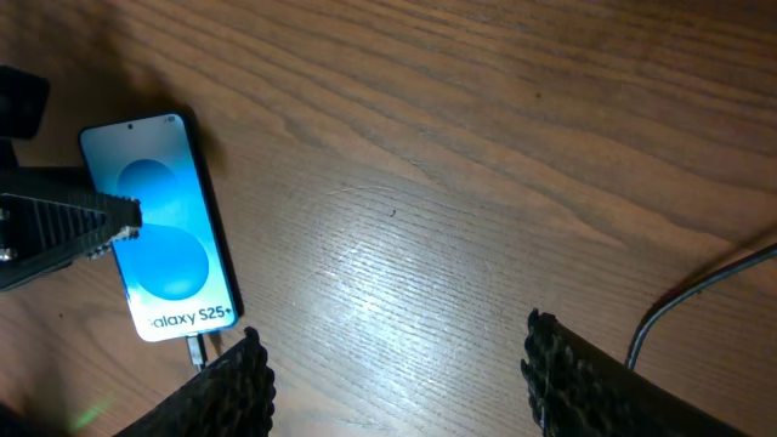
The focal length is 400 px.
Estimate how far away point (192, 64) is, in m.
0.26
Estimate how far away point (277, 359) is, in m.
0.29
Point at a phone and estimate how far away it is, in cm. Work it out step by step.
Position in the image: (141, 158)
Edge pixels: (131, 121), (196, 333)
Apparent size = sqrt((196 - 131)**2 + (333 - 121)**2) = 222 px
Physical size ~ 15.5 cm
Depth = focal length * physical size / apparent size = 400 * 15.5 / 222 = 27.9 cm
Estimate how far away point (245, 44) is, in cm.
24.2
